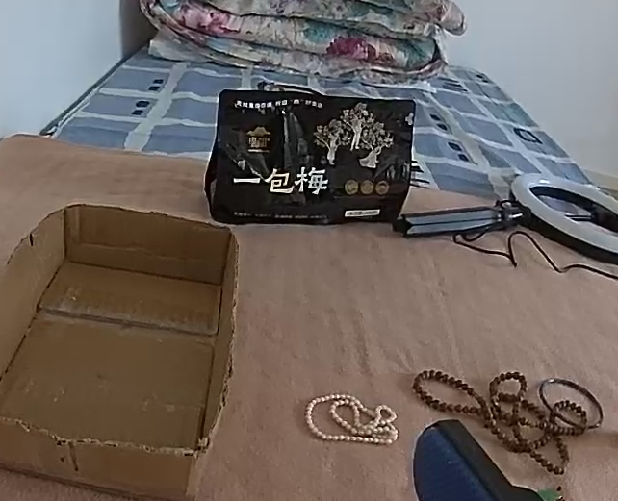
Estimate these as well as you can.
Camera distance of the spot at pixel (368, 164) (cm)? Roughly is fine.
69 centimeters

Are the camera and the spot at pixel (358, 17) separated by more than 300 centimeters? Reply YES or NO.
NO

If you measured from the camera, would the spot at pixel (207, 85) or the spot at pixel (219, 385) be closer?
the spot at pixel (219, 385)

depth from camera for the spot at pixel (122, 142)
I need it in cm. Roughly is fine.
84 centimeters

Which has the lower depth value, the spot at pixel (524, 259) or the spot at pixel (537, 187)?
the spot at pixel (524, 259)

